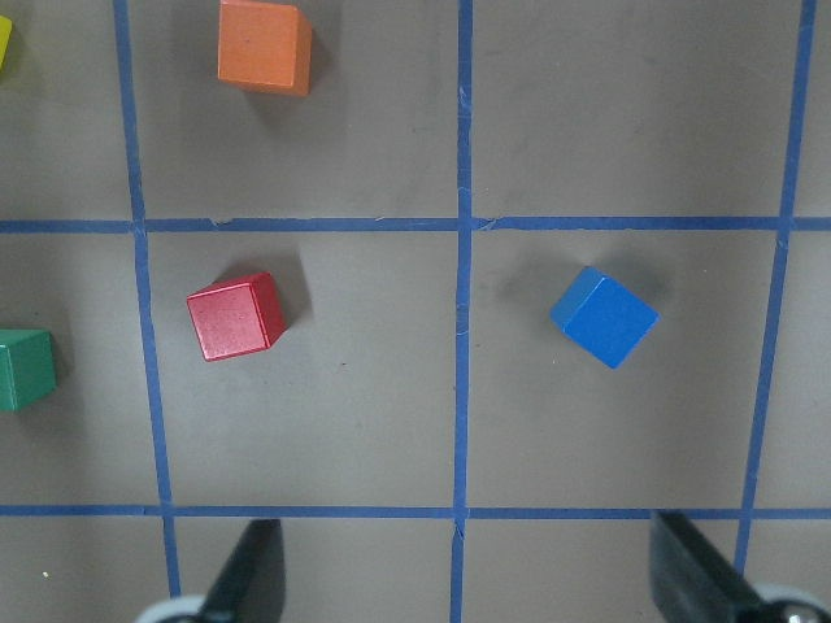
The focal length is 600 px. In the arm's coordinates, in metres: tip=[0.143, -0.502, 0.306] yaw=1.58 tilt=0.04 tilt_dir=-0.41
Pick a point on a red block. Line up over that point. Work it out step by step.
Red block: at (235, 314)
Where the gripper would land: (441, 325)
Offset right in the picture ≈ -0.143 m
Offset up in the picture ≈ 0.019 m
Picture right, in the arm's axes = (cos(yaw), sin(yaw)) = (cos(1.58), sin(1.58)) = (-0.009, 1.000)
Picture up, in the arm's axes = (-sin(yaw), cos(yaw)) = (-1.000, -0.009)
Move = offset right × picture right + offset up × picture up = -0.143 × (-0.009, 1.000) + 0.019 × (-1.000, -0.009) = (-0.018, -0.143) m
New position = tip + move = (0.143, -0.502) + (-0.018, -0.143) = (0.125, -0.645) m
Length of the move = √((-0.018)² + (-0.143)²) = 0.144 m
Already lined up (within 0.02 m)? 0.144 ≥ 0.02, so no
